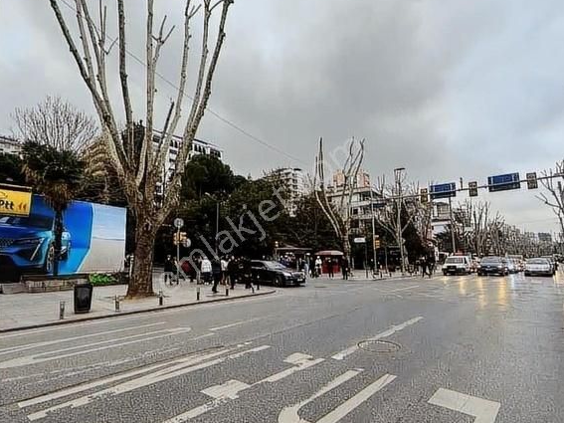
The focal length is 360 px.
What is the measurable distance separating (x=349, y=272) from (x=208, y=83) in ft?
76.0

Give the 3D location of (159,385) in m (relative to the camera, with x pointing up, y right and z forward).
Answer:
(-2.20, -1.55, 4.47)

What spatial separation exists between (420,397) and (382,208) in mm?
49872

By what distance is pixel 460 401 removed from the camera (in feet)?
13.6

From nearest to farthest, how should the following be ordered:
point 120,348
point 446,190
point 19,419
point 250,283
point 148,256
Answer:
point 19,419 < point 120,348 < point 148,256 < point 250,283 < point 446,190

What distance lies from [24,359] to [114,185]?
1135 inches

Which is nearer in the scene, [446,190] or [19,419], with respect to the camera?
[19,419]

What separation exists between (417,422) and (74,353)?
18.2ft

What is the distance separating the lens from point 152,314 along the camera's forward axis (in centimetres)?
1107

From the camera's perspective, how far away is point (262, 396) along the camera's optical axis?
13.6 ft

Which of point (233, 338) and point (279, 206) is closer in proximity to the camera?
point (233, 338)

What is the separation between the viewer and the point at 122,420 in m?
3.48

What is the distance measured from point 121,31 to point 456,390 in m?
15.6

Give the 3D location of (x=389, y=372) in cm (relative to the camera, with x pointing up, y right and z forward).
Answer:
(-226, 149, 509)

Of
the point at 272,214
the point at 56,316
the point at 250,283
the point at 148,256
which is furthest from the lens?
the point at 272,214

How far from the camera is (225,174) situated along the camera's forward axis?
41.7m

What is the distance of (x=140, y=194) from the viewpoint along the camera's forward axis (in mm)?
14387

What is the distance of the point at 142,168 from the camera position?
48.2 ft

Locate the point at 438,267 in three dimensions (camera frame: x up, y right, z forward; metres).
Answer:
(-8.96, 24.79, 59.02)

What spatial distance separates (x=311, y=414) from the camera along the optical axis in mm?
3706

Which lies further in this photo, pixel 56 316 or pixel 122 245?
pixel 122 245

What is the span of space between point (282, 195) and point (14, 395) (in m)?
38.8

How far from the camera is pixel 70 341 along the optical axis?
23.3 feet
